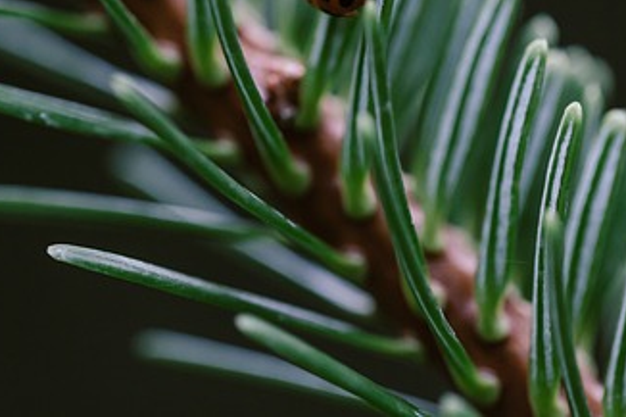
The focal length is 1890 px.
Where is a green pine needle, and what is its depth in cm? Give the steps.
Pixel: (404, 220)
Opposite edges: (365, 4), (477, 400)
Span in pixels = sqrt((477 - 365)**2 + (400 - 4)**2) = 412 px
Actual span ~ 2.0 cm
Distance = focal length * actual span / span in pixels = 1890 * 2.0 / 412 = 9.2 cm
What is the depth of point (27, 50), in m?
0.13
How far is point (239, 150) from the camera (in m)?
0.11
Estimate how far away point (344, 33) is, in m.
0.11
